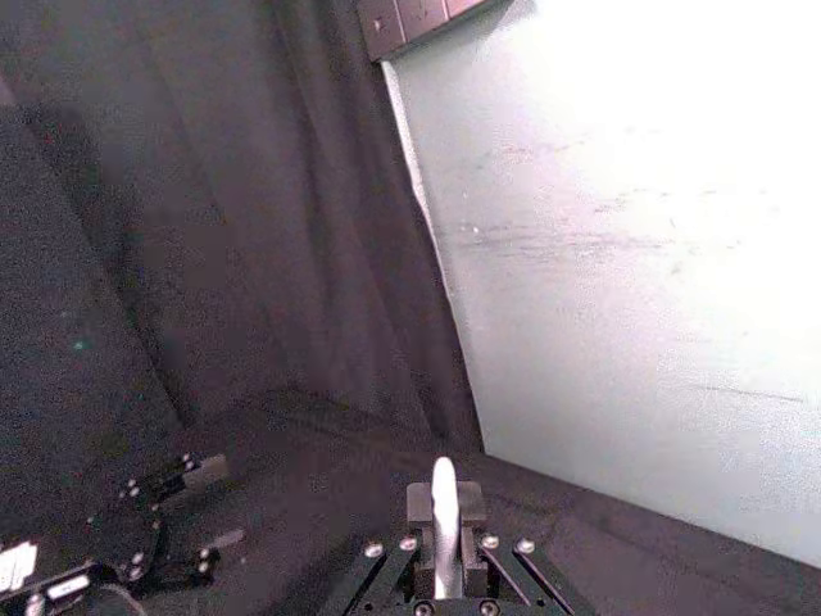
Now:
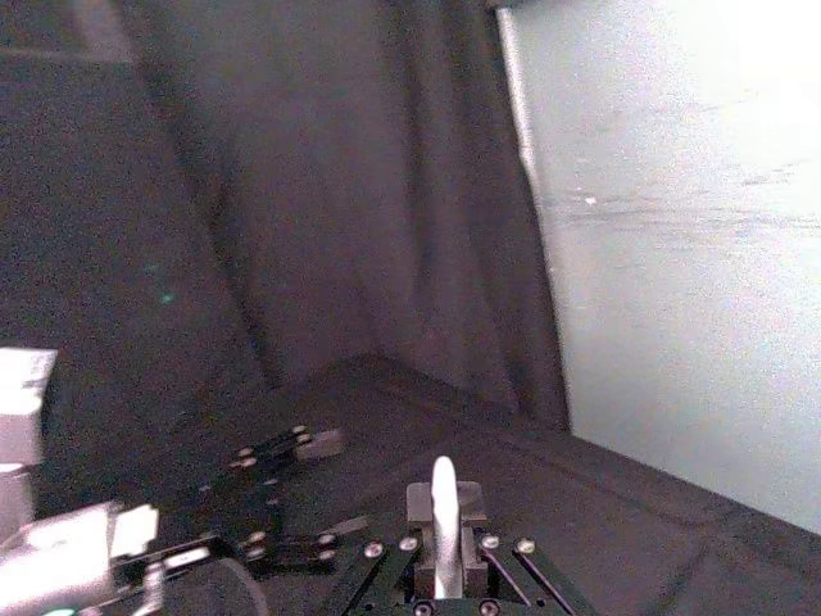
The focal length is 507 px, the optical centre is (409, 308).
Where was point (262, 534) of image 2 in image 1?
[142, 555]
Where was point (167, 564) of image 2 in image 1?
[48, 595]
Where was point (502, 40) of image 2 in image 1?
[386, 90]
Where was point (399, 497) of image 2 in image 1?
[298, 517]
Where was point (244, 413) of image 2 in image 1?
[154, 454]
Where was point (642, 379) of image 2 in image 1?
[535, 389]
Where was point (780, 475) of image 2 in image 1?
[653, 464]
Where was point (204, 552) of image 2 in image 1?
[87, 579]
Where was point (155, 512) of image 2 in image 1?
[36, 547]
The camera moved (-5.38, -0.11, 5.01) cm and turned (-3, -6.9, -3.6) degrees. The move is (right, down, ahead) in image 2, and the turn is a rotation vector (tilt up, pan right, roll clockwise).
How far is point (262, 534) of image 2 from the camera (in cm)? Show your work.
Match in image 1: (142, 555)
Lens distortion: small
With the camera's turn undone = (142, 555) rotated by (3, 6.9, 3.6) degrees = (208, 497)
Disparity in x = 208 - 262 = -54 px
Pixels from centre = 208 - 409 = -201 px
Depth = (focal length × move right - pixels from centre × move ahead) / disparity = (507 × (-5.38) - (-201) × 5.01) / (-54) = (-2727.66 - (-1007.01)) / (-54) = -1720.65 / (-54) = 31.9 cm
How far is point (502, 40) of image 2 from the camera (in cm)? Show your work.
Match in image 1: (386, 90)
Lens distortion: small
With the camera's turn undone = (386, 90) rotated by (3, 6.9, 3.6) degrees = (462, 58)
Disparity in x = 462 - 502 = -40 px
Pixels from centre = 462 - 409 = 53 px
Depth = (focal length × move right - pixels from centre × move ahead) / disparity = (507 × (-5.38) - 53 × 5.01) / (-40) = (-2727.66 - 265.53) / (-40) = -2993.19 / (-40) = 74.8 cm
